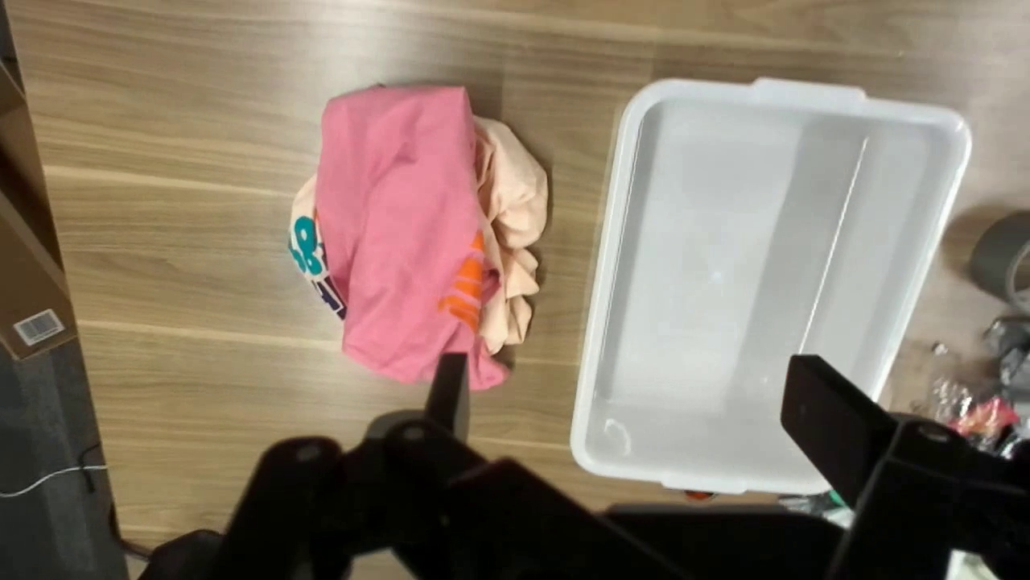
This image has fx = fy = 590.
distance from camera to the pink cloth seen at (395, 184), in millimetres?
It's roughly 487 millimetres from the lens.
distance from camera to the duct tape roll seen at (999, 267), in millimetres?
It's roughly 550 millimetres from the lens.
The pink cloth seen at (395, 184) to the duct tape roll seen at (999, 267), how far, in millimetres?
Just about 558 millimetres.
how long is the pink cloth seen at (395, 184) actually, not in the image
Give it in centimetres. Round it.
My estimate is 26 centimetres.
